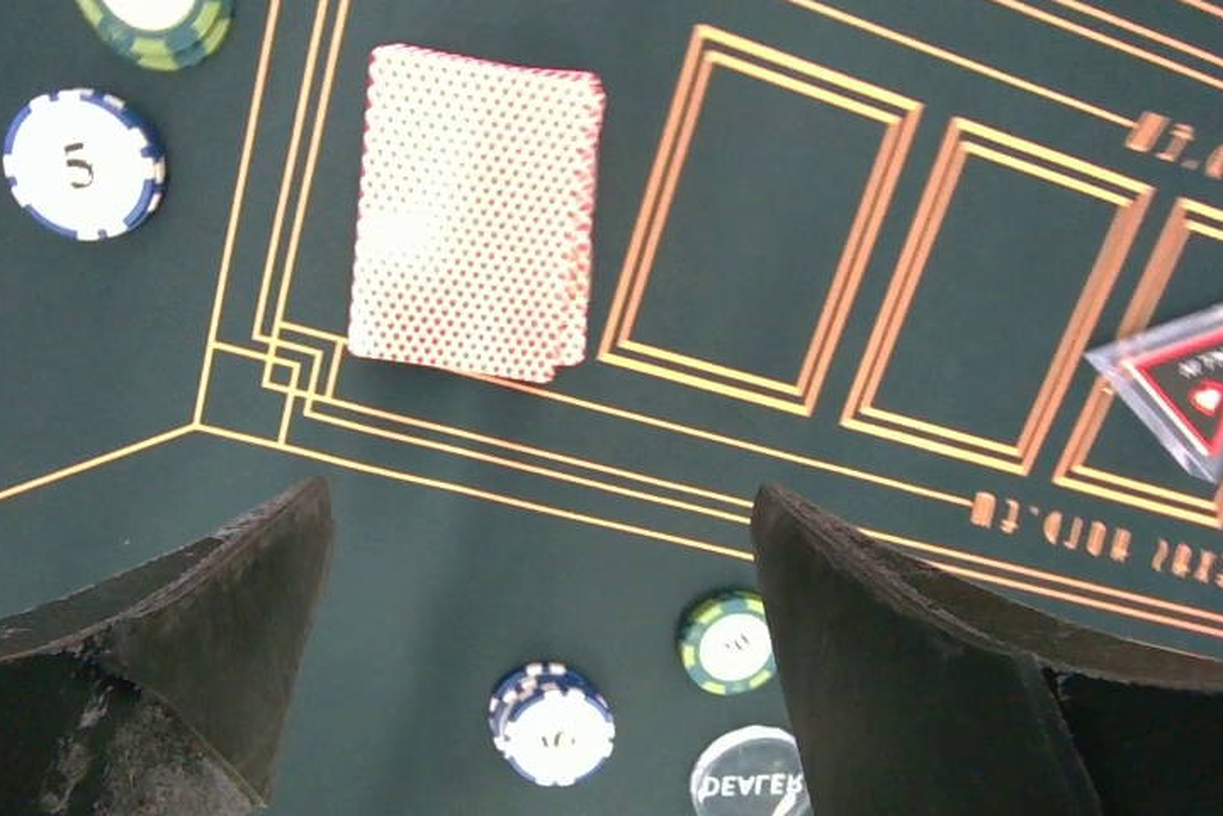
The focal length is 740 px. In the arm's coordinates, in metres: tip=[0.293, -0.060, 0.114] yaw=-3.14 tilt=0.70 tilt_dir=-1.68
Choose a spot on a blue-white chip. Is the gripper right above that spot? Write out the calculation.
Blue-white chip: pixel (82, 145)
Spot straight below the gripper: (514, 409)
Error right in the picture ≈ -0.124 m
Error up in the picture ≈ 0.079 m
Picture right, in the arm's axes = (cos(yaw), sin(yaw)) = (cos(-3.14), sin(-3.14)) = (-1.000, -0.002)
Picture up, in the arm's axes = (-sin(yaw), cos(yaw)) = (0.002, -1.000)
Move = error right × picture right + error up × picture up = -0.124 × (-1.000, -0.002) + 0.079 × (0.002, -1.000) = (0.124, -0.079) m
Target = tip + move = (0.293, -0.060) + (0.124, -0.079) = (0.417, -0.139) m
Distance to move = √(0.124² + (-0.079)²) = 0.147 m
Lined up (within 0.02 m)? 0.147 ≥ 0.02, so no
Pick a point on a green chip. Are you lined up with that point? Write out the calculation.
Green chip: pixel (727, 655)
Spot straight below the gripper: (514, 409)
Error right in the picture ≈ 0.079 m
Error up in the picture ≈ -0.092 m
Picture right, in the arm's axes = (cos(yaw), sin(yaw)) = (cos(-3.14), sin(-3.14)) = (-1.000, -0.002)
Picture up, in the arm's axes = (-sin(yaw), cos(yaw)) = (0.002, -1.000)
Move = error right × picture right + error up × picture up = 0.079 × (-1.000, -0.002) + (-0.092) × (0.002, -1.000) = (-0.079, 0.092) m
Target = tip + move = (0.293, -0.060) + (-0.079, 0.092) = (0.214, 0.032) m
Distance to move = √((-0.079)² + 0.092²) = 0.121 m
Lined up (within 0.02 m)? 0.121 ≥ 0.02, so no
